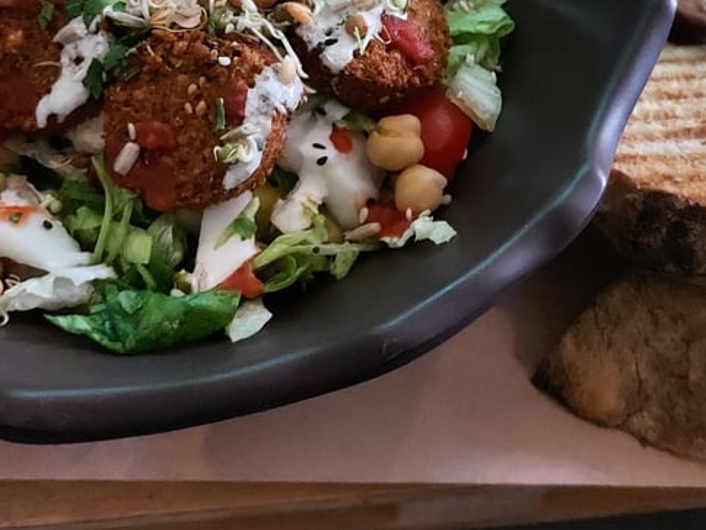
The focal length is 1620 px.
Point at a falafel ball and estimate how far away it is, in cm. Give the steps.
Pixel: (197, 117)
Edges: (107, 167), (293, 64)
Size in the image = √((293 − 107)² + (167 − 64)²) = 213 px
Real size ≈ 4.4 cm
Depth = focal length × real size ÷ size in the image = 1620 × 4.4 ÷ 213 = 33.5 cm
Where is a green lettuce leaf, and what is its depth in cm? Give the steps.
Pixel: (149, 319)
Edges: (47, 320), (235, 313)
Size in the image = √((235 − 47)² + (320 − 313)²) = 188 px
Real size ≈ 3.7 cm
Depth = focal length × real size ÷ size in the image = 1620 × 3.7 ÷ 188 = 31.9 cm
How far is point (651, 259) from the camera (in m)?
0.353
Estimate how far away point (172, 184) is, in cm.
33.0
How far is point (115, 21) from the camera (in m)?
0.341
